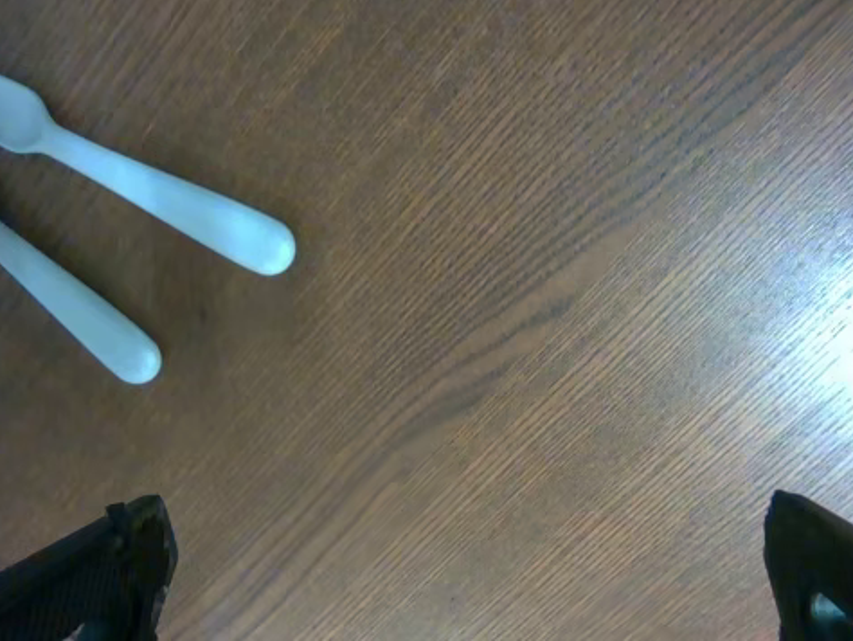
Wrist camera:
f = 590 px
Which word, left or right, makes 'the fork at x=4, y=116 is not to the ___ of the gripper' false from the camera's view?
left
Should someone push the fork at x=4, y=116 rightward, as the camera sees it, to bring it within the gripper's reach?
yes
